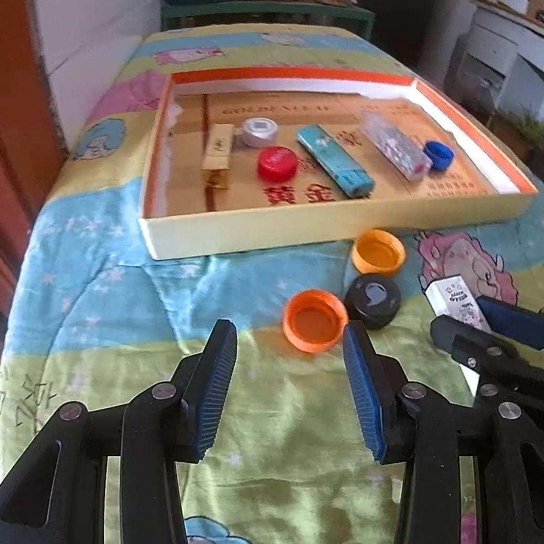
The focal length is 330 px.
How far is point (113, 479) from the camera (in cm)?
9.6
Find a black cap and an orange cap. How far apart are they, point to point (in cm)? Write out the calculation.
Black cap: pixel (373, 300), depth: about 16.1 cm
Orange cap: pixel (314, 321), depth: about 15.7 cm
Offset across the image: about 3.2 cm
Depth offset = 16.1 - 15.7 = 0.4 cm
Distance = sqrt(offset across the image^2 + depth offset^2) = sqrt(3.2^2 + 0.4^2) = 3.2 cm
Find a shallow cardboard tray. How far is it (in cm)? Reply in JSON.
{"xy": [245, 234], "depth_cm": 17.4}
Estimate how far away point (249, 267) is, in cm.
17.7
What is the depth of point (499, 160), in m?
0.255
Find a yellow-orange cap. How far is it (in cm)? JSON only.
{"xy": [377, 251], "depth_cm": 19.1}
